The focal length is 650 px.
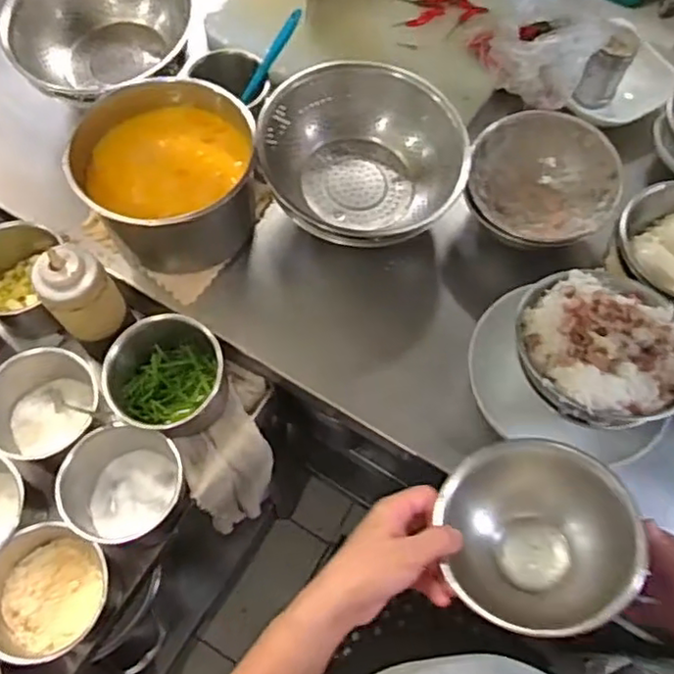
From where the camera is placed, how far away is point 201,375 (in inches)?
29.08

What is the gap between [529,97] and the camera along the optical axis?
2.623 ft

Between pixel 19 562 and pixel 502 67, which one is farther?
pixel 502 67

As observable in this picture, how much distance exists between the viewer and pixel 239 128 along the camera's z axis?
733 mm

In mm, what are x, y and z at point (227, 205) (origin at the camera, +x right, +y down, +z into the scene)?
(-119, -143, 707)

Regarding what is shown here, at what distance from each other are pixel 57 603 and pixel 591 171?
733mm

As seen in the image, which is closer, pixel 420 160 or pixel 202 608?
pixel 420 160

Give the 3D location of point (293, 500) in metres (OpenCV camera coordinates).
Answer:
(-0.091, 0.341, 1.357)

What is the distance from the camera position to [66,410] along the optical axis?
29.22 inches

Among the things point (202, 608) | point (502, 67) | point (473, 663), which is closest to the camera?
point (473, 663)

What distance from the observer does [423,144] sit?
2.461ft

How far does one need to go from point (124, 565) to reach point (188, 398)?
0.19 m

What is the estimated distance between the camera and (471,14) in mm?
865

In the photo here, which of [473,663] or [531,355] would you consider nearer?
[473,663]

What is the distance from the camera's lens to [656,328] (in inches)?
23.72

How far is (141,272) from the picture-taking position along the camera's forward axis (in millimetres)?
750

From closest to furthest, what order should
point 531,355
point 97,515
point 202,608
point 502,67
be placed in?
point 531,355 → point 97,515 → point 502,67 → point 202,608

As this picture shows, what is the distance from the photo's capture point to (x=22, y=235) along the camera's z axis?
81.7 centimetres

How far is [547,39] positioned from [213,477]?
1.948 feet

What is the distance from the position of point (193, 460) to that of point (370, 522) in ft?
0.88

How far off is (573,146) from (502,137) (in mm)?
81

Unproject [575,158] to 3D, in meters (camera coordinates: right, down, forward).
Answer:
(0.275, -0.206, 0.752)

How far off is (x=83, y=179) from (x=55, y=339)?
8.19 inches
